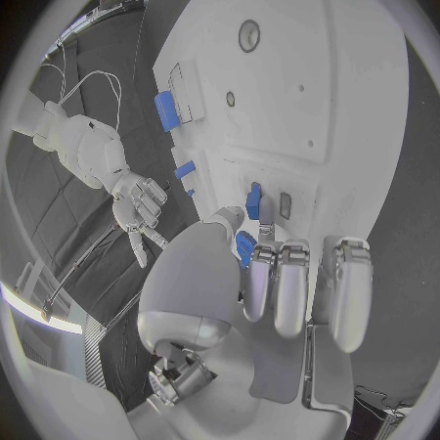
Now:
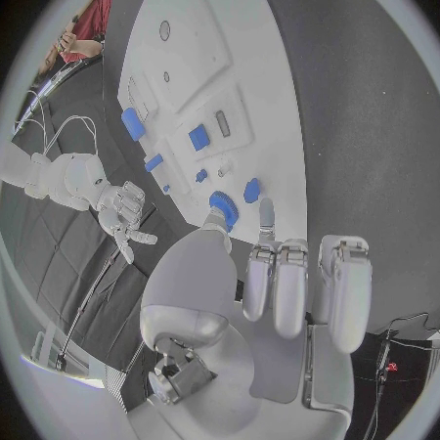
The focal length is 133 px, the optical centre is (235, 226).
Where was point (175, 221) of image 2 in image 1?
[188, 212]
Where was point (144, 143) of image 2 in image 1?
[176, 136]
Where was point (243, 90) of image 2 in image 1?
[323, 197]
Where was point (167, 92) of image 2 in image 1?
[225, 116]
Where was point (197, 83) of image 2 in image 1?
[272, 145]
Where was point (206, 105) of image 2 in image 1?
[275, 176]
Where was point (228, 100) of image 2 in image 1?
[303, 196]
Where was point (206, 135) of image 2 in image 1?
[261, 198]
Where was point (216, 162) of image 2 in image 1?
hidden
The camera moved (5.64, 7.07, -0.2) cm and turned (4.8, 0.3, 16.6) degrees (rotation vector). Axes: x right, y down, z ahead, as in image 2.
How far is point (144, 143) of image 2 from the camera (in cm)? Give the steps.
Same point in image 1: (176, 136)
Lens distortion: too large to triangulate
Estimated depth: about 26.7 cm
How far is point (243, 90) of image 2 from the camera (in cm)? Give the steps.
Same point in image 1: (323, 197)
Lens distortion: too large to triangulate
Estimated depth: about 9.9 cm
